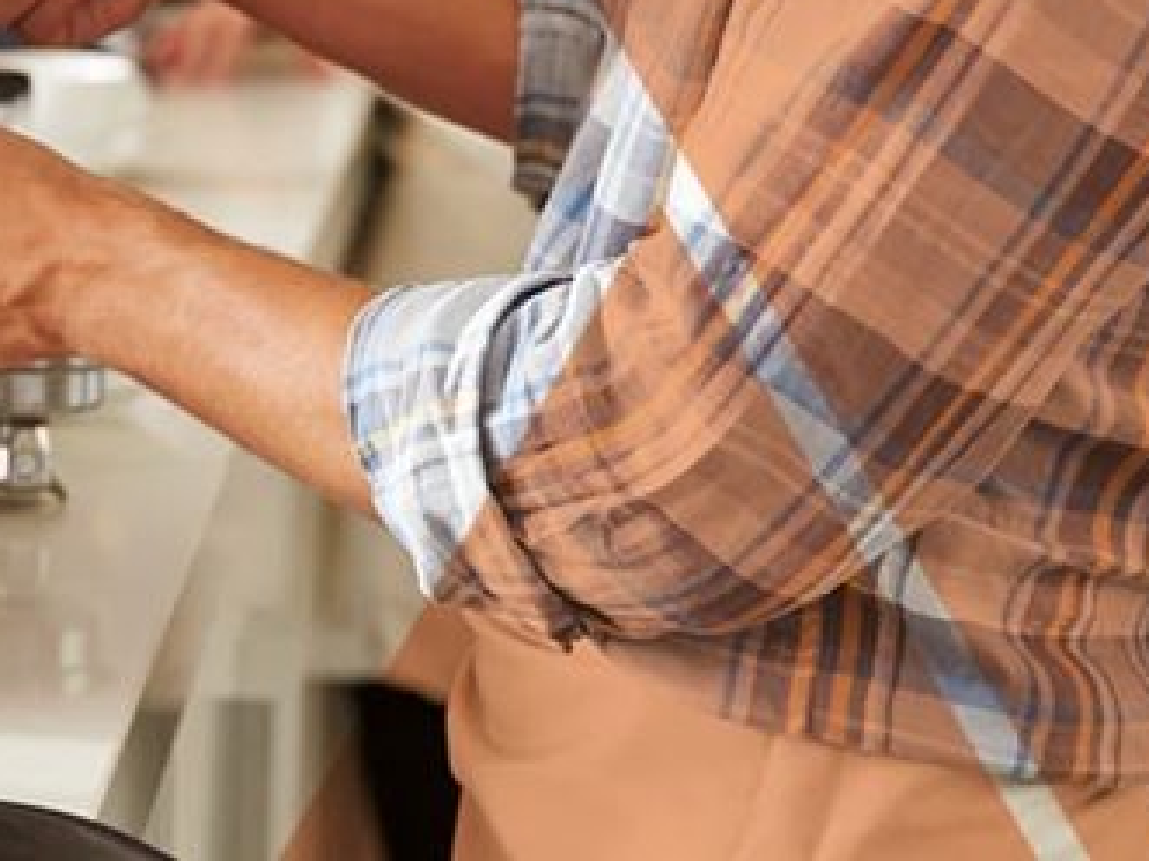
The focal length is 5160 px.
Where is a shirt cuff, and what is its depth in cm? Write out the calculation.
Location: (459, 432)
Edges: (449, 282), (477, 609)
Span in pixels = sqrt((477 - 449)^2 + (609 - 282)^2) = 328 px
Real span ≈ 10.6 cm
Depth = focal length * real span / span in pixels = 5160 * 10.6 / 328 = 166.8 cm
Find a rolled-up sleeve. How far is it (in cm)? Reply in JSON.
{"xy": [862, 164], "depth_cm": 156.5}
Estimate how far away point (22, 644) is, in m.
1.89
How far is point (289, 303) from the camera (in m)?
1.71
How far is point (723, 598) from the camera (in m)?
1.65
